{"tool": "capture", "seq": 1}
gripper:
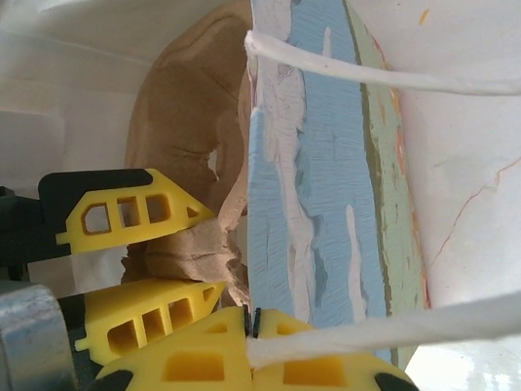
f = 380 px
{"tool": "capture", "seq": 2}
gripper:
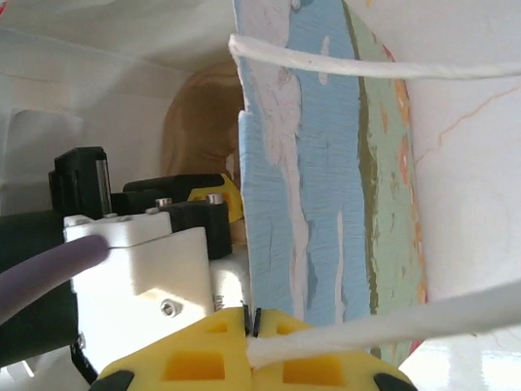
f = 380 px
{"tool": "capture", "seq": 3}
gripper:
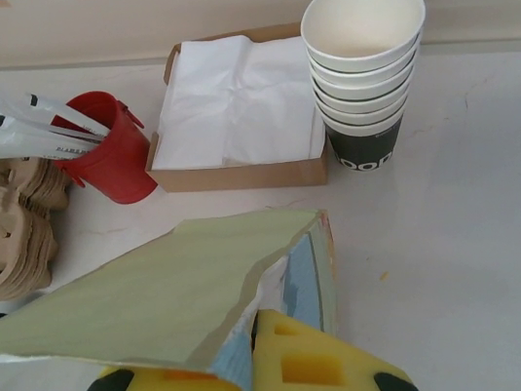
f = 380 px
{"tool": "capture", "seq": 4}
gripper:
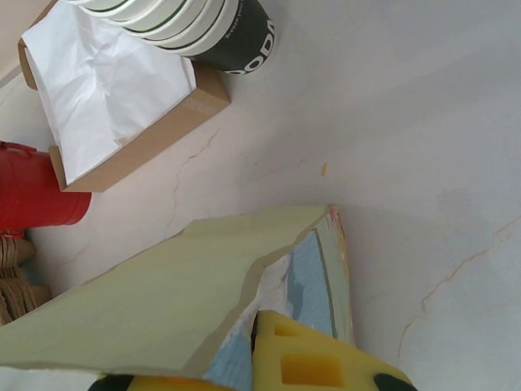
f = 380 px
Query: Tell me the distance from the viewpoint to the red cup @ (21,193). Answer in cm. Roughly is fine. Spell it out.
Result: Thirty-nine centimetres
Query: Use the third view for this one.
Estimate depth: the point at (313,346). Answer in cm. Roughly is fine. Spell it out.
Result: Seven centimetres
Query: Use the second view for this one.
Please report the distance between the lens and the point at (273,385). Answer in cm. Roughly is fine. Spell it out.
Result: Six centimetres
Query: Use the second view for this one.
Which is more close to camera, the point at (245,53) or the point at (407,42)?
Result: The point at (245,53)
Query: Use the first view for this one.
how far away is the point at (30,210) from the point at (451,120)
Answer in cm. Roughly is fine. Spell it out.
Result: Twenty-nine centimetres
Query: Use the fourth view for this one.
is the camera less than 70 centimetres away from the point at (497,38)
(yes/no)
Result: Yes
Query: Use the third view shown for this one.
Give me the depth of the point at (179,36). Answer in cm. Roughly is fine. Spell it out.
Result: Fifty-nine centimetres
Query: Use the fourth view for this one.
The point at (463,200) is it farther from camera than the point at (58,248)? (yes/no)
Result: No
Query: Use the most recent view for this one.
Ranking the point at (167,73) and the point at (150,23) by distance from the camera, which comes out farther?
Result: The point at (167,73)
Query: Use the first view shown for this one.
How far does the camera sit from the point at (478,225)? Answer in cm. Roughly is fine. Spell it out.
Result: Twenty-nine centimetres
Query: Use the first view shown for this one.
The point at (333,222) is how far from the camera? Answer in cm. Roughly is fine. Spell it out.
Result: Fourteen centimetres
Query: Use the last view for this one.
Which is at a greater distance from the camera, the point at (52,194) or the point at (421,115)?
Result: The point at (52,194)
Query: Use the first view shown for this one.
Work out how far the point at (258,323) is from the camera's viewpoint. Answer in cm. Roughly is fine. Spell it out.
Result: Eight centimetres
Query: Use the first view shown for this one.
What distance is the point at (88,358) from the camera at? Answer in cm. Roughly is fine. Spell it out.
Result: Twelve centimetres
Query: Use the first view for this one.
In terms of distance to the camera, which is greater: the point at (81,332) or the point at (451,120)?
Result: The point at (451,120)
